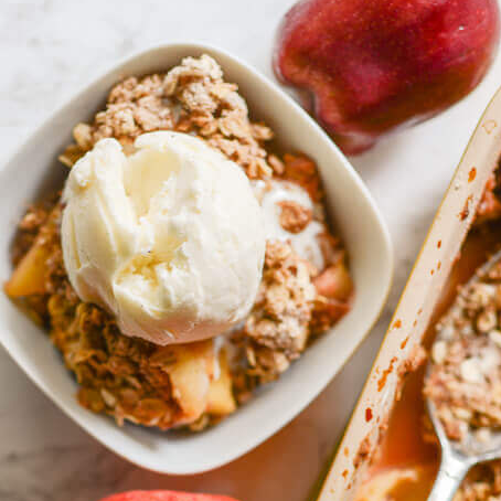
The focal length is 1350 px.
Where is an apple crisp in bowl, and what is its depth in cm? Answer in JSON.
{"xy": [273, 306], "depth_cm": 42.0}
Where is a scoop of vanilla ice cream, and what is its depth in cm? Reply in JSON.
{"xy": [162, 237], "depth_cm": 39.4}
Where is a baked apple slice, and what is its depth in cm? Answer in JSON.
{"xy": [393, 496], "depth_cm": 44.2}
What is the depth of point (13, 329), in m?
0.43
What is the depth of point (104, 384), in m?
0.43
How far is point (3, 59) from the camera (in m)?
0.46
